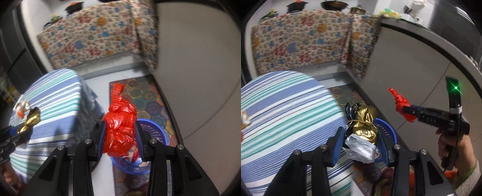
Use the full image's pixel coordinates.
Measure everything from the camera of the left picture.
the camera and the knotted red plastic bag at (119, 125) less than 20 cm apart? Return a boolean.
true
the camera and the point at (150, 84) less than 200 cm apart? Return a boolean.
true
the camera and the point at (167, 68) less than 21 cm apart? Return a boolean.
false
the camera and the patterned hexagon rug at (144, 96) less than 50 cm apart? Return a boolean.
false
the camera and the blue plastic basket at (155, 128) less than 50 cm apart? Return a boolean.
true
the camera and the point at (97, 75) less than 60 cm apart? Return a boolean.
false
